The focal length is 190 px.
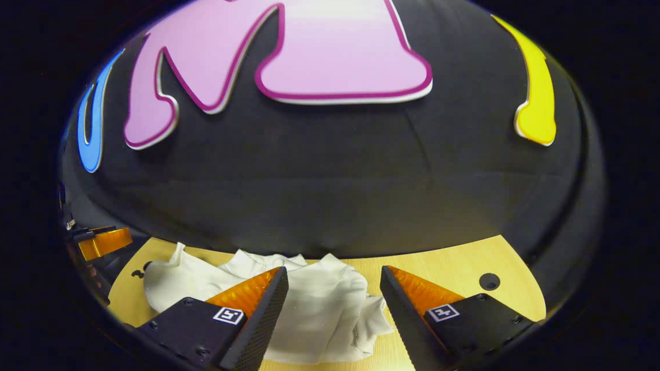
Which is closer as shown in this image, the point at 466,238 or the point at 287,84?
the point at 287,84

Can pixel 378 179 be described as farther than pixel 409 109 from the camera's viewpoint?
Yes

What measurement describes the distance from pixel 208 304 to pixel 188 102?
0.20m

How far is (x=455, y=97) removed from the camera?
0.488ft

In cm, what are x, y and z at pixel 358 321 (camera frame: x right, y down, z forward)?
(4.5, 23.2, 20.7)

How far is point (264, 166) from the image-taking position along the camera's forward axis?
192 mm

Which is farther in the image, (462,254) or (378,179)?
(462,254)

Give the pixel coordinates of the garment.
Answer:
[313, 306]

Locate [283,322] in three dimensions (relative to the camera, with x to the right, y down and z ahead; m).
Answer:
(-0.071, 0.242, 0.207)

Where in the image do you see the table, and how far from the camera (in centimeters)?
[463, 266], 28.2 centimeters

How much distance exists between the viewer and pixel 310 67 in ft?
0.42

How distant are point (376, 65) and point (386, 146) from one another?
3.75 inches

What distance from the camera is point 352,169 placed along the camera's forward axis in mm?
202

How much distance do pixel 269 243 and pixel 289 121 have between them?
0.23m

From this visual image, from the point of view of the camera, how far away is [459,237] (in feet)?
1.02

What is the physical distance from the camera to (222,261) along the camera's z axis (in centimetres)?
34.7

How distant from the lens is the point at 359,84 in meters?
0.14

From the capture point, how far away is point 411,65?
12.7cm

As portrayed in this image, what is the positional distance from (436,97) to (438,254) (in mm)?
356
